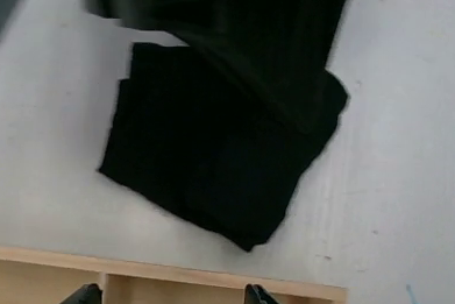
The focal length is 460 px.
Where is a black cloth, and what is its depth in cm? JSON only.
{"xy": [193, 145], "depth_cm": 26.0}
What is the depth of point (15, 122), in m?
0.272
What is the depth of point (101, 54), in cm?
27.6
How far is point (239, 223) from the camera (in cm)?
24.5
